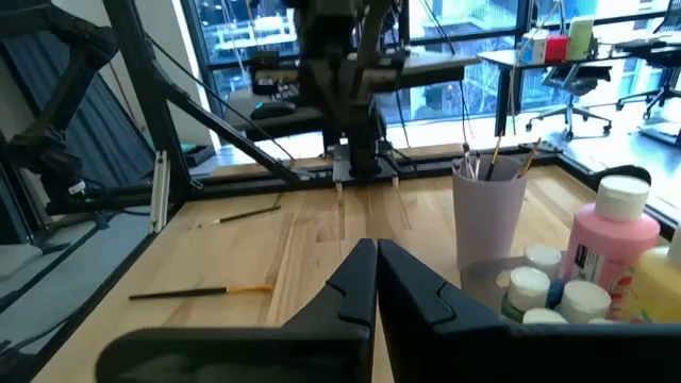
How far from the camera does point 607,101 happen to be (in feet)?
11.074

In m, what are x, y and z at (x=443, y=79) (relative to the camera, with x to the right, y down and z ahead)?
(0.287, -0.336, 1.033)

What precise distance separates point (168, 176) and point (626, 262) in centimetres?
65.2

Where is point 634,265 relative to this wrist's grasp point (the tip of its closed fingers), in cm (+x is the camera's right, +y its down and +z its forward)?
(18.1, 3.1, 12.0)

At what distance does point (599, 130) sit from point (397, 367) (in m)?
3.771

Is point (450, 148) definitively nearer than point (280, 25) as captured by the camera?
Yes

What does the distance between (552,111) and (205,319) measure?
3635 mm

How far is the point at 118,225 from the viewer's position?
94.49 inches

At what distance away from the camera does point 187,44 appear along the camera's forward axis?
3.105 meters

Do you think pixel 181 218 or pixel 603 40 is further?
pixel 603 40

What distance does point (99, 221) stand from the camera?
2.426 meters

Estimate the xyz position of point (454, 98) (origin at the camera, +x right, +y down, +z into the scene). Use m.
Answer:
(1.061, -0.919, 3.409)

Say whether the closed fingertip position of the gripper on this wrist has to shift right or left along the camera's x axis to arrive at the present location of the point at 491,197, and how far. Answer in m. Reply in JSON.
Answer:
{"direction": "right", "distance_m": 0.133}

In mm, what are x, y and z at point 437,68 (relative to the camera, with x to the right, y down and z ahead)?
(265, -360, 1010)

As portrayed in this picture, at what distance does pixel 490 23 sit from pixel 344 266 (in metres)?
3.857

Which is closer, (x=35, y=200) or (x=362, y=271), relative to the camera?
(x=362, y=271)

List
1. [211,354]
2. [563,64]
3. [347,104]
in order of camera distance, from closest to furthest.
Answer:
[211,354] < [347,104] < [563,64]

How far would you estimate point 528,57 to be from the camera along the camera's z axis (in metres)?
2.013

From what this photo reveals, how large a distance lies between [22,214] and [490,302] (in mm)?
2928

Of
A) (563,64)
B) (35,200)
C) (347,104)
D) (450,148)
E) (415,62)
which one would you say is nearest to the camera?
(347,104)

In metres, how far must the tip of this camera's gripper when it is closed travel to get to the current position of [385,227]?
0.421

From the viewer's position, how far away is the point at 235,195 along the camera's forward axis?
0.676m

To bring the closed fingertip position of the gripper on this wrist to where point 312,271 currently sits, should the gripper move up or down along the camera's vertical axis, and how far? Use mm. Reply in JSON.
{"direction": "down", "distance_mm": 86}

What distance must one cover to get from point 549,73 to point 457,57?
251.4 cm

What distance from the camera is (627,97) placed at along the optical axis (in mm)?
3323

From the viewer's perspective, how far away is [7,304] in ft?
5.691

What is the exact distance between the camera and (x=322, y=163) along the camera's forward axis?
2.537 ft
